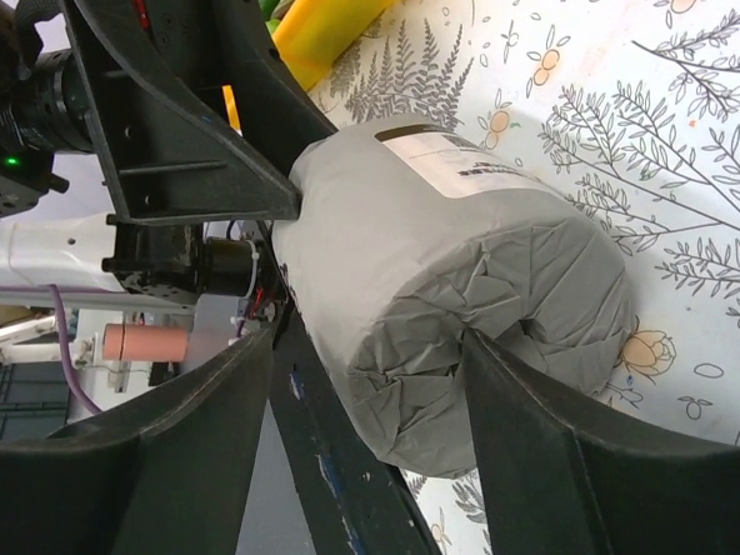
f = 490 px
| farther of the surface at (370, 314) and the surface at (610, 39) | The surface at (610, 39). |
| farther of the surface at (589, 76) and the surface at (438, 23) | The surface at (438, 23). |
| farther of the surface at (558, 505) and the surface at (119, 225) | The surface at (119, 225). |
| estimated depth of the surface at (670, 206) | 17 cm. |
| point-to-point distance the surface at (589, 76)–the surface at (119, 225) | 41 cm. |
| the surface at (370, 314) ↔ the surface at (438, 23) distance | 25 cm. |
